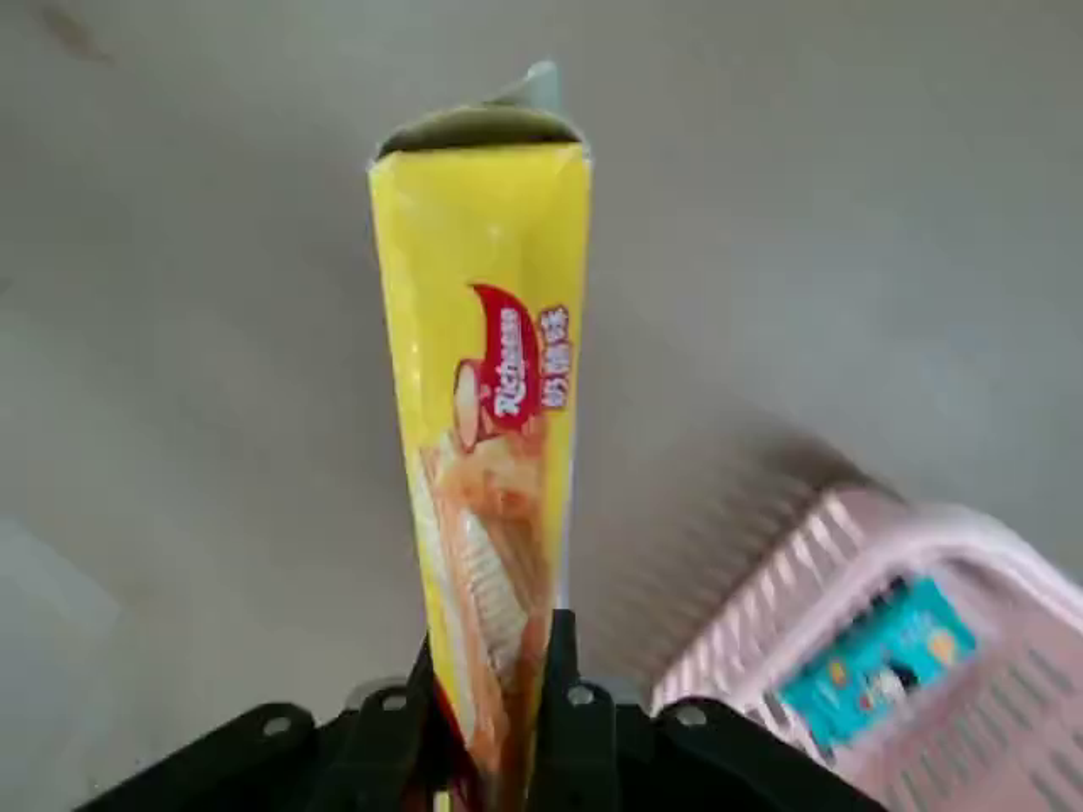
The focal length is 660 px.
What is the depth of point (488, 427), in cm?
10.0
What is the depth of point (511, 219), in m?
0.10
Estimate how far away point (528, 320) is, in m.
0.10
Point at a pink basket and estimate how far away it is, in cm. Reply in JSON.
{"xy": [990, 740], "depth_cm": 40.8}
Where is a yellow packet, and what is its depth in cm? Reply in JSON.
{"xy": [479, 186], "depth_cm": 9.5}
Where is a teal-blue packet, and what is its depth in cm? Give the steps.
Location: (911, 638)
Edge pixels: (806, 720), (953, 608)
Span in pixels = sqrt((953 - 806)**2 + (720 - 608)**2) = 185 px
Physical span ~ 12.2 cm
Distance from the camera = focal length * physical span / span in pixels = 660 * 12.2 / 185 = 43.5 cm
